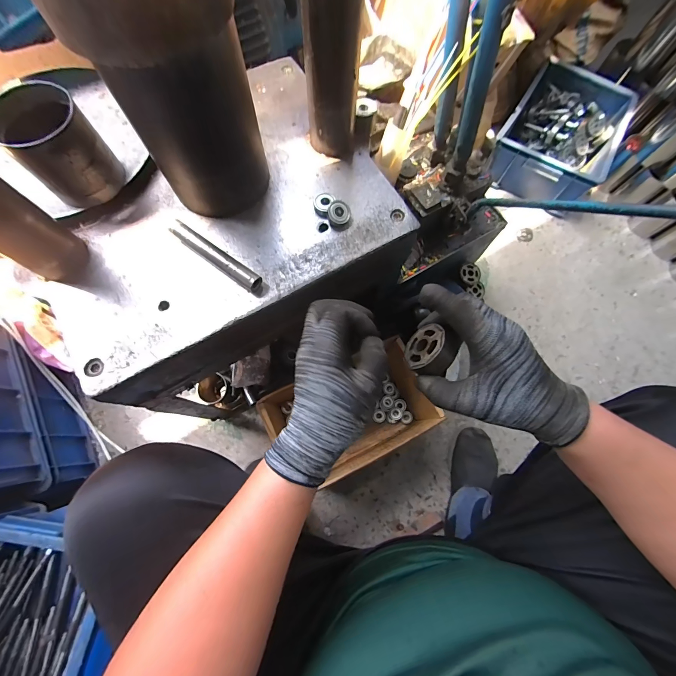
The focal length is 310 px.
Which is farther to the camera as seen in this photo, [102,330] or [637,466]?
[102,330]

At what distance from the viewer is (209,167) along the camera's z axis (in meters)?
0.353

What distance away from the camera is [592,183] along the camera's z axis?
0.793 metres

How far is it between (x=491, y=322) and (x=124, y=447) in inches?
32.81

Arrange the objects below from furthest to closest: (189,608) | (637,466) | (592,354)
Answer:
1. (592,354)
2. (637,466)
3. (189,608)

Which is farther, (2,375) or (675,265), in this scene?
(675,265)

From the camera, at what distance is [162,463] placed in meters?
0.313

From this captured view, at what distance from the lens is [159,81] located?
0.258 m

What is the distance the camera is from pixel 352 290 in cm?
61.5

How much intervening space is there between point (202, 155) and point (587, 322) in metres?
0.993

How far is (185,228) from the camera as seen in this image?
38.9 centimetres

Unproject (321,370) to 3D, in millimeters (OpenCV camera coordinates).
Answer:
(-14, 28, 264)

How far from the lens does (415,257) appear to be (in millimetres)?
593

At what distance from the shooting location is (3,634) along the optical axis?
1.599ft

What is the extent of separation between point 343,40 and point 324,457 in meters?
0.422

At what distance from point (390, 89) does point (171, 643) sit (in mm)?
782

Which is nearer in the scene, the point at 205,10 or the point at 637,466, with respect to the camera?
the point at 205,10

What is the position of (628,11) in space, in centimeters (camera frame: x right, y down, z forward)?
(84.4, -94.6, 90.8)

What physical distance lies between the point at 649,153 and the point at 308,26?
101.1cm

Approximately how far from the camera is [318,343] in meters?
0.272

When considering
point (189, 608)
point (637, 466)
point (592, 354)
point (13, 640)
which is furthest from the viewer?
point (592, 354)

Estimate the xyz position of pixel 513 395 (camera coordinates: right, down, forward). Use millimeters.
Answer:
(150, 49, 267)

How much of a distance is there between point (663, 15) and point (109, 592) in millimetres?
1569
